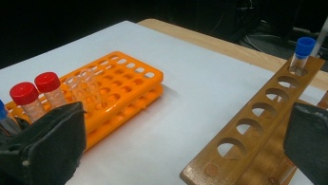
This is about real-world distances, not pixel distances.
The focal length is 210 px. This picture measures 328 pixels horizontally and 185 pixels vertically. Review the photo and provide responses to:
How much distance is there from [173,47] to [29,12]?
2.563 ft

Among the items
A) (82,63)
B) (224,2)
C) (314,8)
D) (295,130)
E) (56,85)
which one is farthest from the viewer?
(314,8)

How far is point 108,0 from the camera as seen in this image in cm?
128.9

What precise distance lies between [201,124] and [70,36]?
1059 millimetres

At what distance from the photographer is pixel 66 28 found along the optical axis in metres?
1.093

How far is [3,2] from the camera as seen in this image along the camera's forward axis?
2.666 feet

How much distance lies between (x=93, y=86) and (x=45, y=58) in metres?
0.309

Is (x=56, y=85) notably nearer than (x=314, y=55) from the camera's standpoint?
Yes

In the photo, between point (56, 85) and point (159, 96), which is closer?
point (56, 85)

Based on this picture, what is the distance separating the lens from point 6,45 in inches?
34.10

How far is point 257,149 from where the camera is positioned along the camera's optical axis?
0.165m

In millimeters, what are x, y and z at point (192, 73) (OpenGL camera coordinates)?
(55, 37, -402)

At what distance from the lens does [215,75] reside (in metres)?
0.392

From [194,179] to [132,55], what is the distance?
36.5cm

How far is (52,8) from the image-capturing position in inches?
39.21

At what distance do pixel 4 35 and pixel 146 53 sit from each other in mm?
738

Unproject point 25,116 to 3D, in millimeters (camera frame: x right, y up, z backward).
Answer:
(-178, -31, -264)

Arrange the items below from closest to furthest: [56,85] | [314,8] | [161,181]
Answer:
[56,85], [161,181], [314,8]

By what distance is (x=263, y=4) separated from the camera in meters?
1.892

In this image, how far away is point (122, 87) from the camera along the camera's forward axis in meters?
0.300

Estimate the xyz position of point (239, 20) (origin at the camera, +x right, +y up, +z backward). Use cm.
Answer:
(62.1, 58.9, -170.0)

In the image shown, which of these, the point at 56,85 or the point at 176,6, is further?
the point at 176,6

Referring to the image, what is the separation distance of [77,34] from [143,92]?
1.028 m
